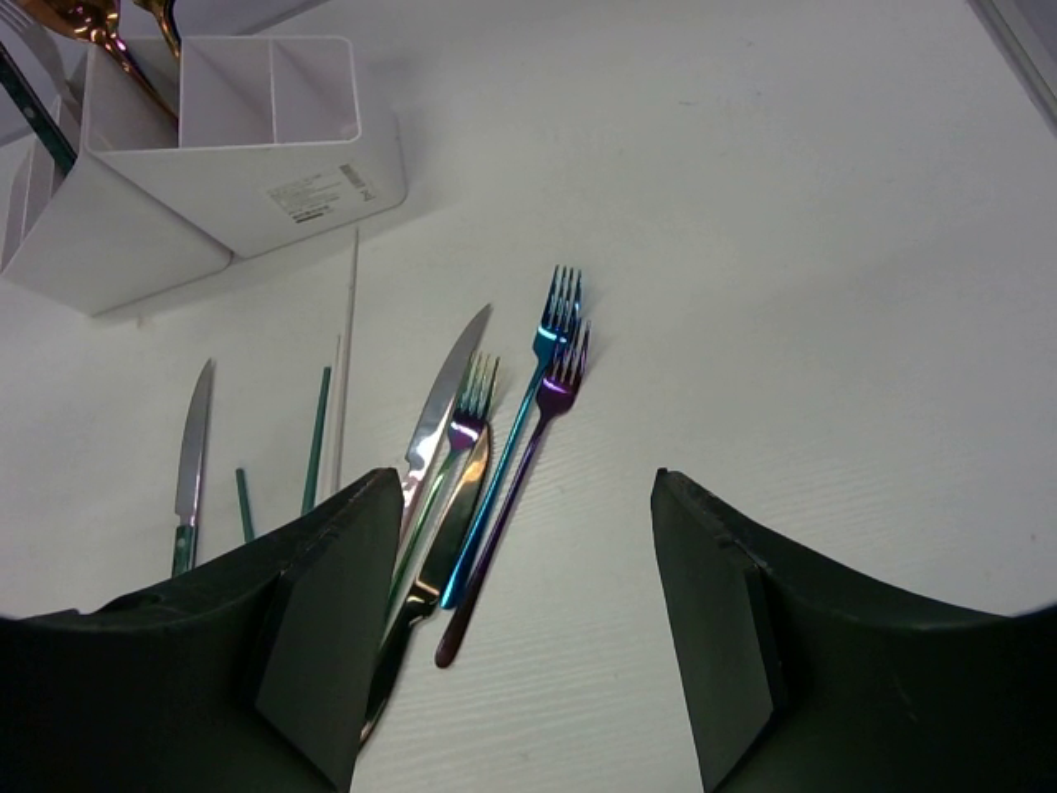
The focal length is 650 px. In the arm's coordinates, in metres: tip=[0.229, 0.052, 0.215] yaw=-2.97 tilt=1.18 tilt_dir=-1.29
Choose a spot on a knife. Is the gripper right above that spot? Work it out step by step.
Knife: pixel (192, 453)
Where the gripper would land: (635, 553)
Error right in the image ≈ -0.302 m
Error up in the image ≈ 0.074 m
Image right, in the arm's axes = (cos(yaw), sin(yaw)) = (cos(-2.97), sin(-2.97)) = (-0.985, -0.171)
Image up, in the arm's axes = (-sin(yaw), cos(yaw)) = (0.171, -0.985)
Move = error right * image right + error up * image up = -0.302 * (-0.985, -0.171) + 0.074 * (0.171, -0.985) = (0.310, -0.021) m
New position = tip + move = (0.229, 0.052) + (0.310, -0.021) = (0.539, 0.031) m
Distance to move = sqrt(0.310^2 + (-0.021)^2) = 0.311 m
Lined up (within 0.02 m)? 0.311 >= 0.02, so no
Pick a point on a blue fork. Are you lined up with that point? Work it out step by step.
Blue fork: pixel (559, 321)
Where the gripper would land: (635, 553)
Error right in the image ≈ -0.039 m
Error up in the image ≈ 0.140 m
Image right, in the arm's axes = (cos(yaw), sin(yaw)) = (cos(-2.97), sin(-2.97)) = (-0.985, -0.171)
Image up, in the arm's axes = (-sin(yaw), cos(yaw)) = (0.171, -0.985)
Move = error right * image right + error up * image up = -0.039 * (-0.985, -0.171) + 0.140 * (0.171, -0.985) = (0.062, -0.131) m
New position = tip + move = (0.229, 0.052) + (0.062, -0.131) = (0.291, -0.079) m
Distance to move = sqrt(0.062^2 + (-0.131)^2) = 0.145 m
Lined up (within 0.02 m)? 0.145 >= 0.02, so no
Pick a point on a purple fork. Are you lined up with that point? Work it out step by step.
Purple fork: pixel (555, 397)
Where the gripper would land: (635, 553)
Error right in the image ≈ -0.042 m
Error up in the image ≈ 0.092 m
Image right, in the arm's axes = (cos(yaw), sin(yaw)) = (cos(-2.97), sin(-2.97)) = (-0.985, -0.171)
Image up, in the arm's axes = (-sin(yaw), cos(yaw)) = (0.171, -0.985)
Move = error right * image right + error up * image up = -0.042 * (-0.985, -0.171) + 0.092 * (0.171, -0.985) = (0.057, -0.083) m
New position = tip + move = (0.229, 0.052) + (0.057, -0.083) = (0.286, -0.031) m
Distance to move = sqrt(0.057^2 + (-0.083)^2) = 0.101 m
Lined up (within 0.02 m)? 0.101 >= 0.02, so no
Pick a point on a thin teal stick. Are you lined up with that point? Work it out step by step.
Thin teal stick: pixel (324, 387)
Where the gripper would land: (635, 553)
Error right in the image ≈ -0.202 m
Error up in the image ≈ 0.113 m
Image right, in the arm's axes = (cos(yaw), sin(yaw)) = (cos(-2.97), sin(-2.97)) = (-0.985, -0.171)
Image up, in the arm's axes = (-sin(yaw), cos(yaw)) = (0.171, -0.985)
Move = error right * image right + error up * image up = -0.202 * (-0.985, -0.171) + 0.113 * (0.171, -0.985) = (0.218, -0.077) m
New position = tip + move = (0.229, 0.052) + (0.218, -0.077) = (0.447, -0.025) m
Distance to move = sqrt(0.218^2 + (-0.077)^2) = 0.231 m
Lined up (within 0.02 m)? 0.231 >= 0.02, so no
